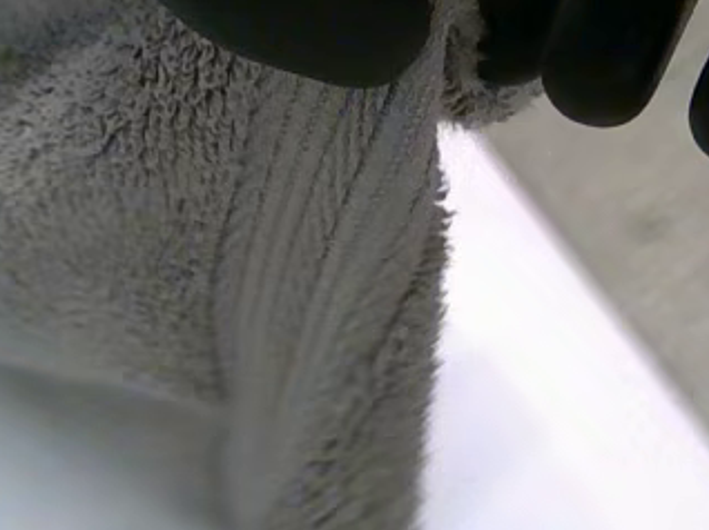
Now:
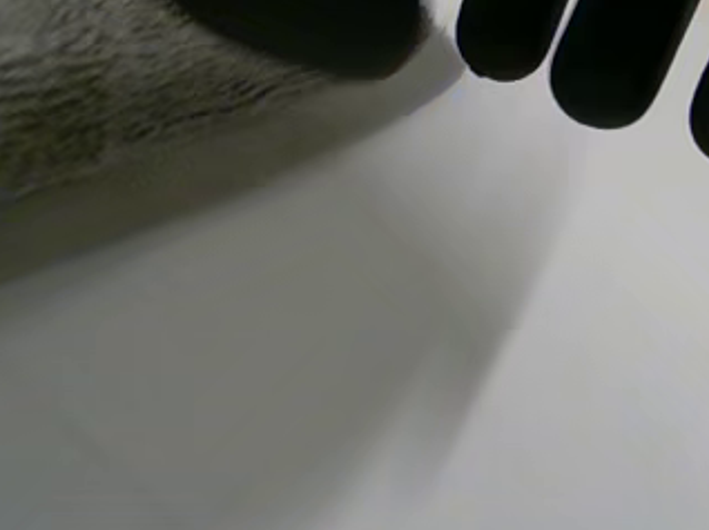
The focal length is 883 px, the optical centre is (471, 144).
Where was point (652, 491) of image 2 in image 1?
out of view
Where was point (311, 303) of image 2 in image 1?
out of view
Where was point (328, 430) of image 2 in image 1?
out of view
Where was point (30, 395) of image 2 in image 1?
out of view
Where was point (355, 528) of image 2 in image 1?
out of view
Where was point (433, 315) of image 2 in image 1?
out of view
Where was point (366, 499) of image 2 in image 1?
out of view
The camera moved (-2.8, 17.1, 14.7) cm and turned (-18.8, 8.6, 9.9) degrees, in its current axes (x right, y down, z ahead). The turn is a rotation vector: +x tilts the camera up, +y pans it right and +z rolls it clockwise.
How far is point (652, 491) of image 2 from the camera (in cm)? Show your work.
Same point in image 1: out of view, so can't triangulate
Estimated depth ≈ 23.2 cm
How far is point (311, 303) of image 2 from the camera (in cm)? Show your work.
Same point in image 1: out of view, so can't triangulate
Estimated depth ≈ 19.3 cm
